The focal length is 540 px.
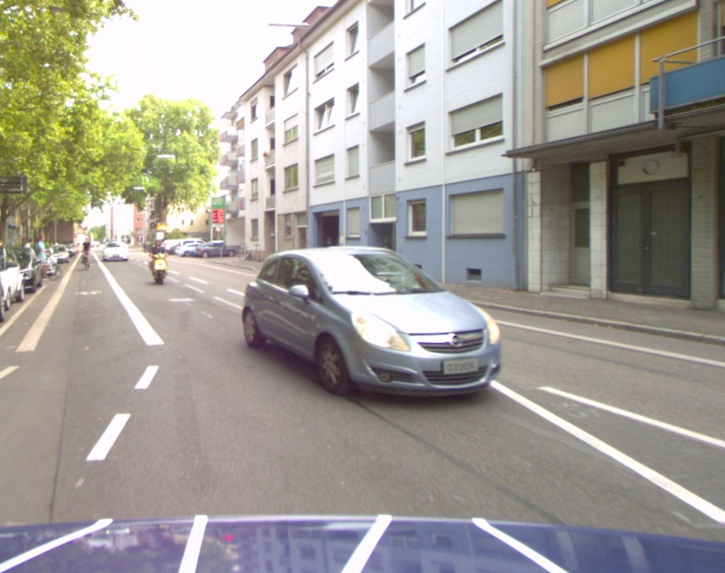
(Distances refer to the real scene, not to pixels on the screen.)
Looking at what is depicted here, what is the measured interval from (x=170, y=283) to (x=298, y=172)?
13462 millimetres

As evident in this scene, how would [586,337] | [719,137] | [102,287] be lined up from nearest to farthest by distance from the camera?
[586,337], [719,137], [102,287]

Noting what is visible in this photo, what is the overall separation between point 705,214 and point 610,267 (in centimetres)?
224

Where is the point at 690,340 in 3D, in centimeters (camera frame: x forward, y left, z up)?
(1088, -496, -80)

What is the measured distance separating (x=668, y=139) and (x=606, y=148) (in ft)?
3.55

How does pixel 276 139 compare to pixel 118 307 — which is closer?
pixel 118 307

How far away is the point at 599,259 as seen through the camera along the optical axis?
1491 cm

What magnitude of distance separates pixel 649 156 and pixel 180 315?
10.7 meters

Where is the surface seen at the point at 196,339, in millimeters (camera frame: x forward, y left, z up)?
(8808, 2818, -916)

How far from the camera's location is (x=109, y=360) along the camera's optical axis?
7.05 m

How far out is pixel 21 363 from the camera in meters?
6.62

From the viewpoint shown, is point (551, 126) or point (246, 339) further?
point (551, 126)

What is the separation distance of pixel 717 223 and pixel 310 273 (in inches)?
339

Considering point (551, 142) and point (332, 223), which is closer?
point (551, 142)

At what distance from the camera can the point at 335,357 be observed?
5.58 meters

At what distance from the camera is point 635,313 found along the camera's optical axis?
13834mm

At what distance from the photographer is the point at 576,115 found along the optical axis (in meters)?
15.2

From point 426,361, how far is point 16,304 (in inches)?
460

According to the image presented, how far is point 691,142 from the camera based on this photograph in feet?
42.1

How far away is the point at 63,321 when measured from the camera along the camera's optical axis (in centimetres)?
1035

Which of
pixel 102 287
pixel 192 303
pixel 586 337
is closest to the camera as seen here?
pixel 586 337

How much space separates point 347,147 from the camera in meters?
25.6

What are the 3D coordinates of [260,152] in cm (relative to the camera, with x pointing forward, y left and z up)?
(3696, 734, 932)
